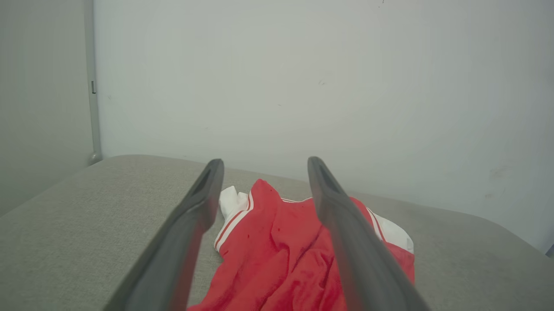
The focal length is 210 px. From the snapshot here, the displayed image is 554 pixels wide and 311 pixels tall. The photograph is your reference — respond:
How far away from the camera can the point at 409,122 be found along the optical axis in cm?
66.2

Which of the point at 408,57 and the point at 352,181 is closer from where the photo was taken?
the point at 408,57

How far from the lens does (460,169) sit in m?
0.72

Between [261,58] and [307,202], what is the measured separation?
1.389ft

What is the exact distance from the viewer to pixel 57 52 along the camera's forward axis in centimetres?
47.5

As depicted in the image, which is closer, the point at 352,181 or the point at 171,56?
the point at 171,56

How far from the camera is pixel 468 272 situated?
0.33 metres

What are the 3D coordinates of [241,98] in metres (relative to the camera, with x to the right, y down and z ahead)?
(-0.103, -0.148, 0.636)

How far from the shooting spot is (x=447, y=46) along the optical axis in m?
0.59

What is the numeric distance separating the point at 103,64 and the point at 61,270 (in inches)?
23.70

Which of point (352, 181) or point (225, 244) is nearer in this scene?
point (225, 244)

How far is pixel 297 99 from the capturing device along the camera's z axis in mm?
637

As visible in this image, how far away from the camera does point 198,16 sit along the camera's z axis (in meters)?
0.56

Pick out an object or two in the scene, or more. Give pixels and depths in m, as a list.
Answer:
- garment (277, 251): 0.278 m

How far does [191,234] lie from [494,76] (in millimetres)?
928

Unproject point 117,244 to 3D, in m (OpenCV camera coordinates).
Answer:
(-0.195, 0.120, 0.254)

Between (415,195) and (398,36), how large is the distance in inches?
21.10

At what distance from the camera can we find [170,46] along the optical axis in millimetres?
586
